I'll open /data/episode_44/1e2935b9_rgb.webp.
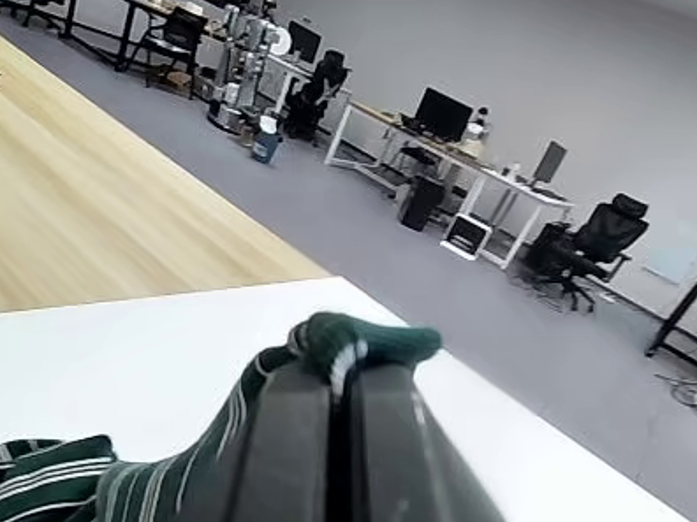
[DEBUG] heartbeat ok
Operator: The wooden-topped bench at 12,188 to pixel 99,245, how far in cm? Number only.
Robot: 14
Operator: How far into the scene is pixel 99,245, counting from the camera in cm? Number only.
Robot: 62
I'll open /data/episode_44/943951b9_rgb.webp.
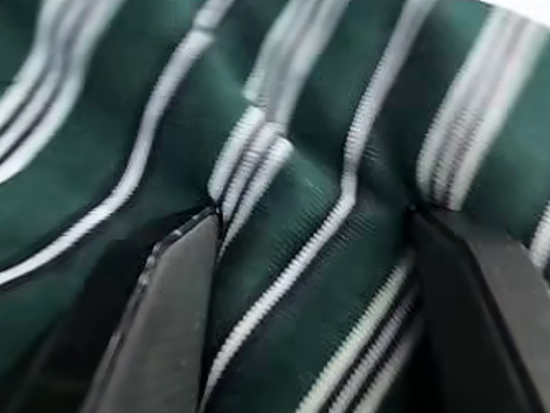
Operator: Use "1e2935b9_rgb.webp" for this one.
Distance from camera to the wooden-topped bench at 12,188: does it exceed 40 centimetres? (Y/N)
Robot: Y
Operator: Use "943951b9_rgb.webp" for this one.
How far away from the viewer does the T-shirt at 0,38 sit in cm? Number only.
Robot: 12
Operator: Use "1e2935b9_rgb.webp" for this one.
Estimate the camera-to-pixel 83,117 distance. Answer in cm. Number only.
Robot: 102
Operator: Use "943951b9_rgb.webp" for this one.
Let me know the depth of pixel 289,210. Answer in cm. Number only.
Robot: 10
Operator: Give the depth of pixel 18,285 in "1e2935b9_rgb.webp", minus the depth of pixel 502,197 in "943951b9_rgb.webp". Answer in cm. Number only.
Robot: 40
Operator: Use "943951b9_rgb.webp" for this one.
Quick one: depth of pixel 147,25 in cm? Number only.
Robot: 11
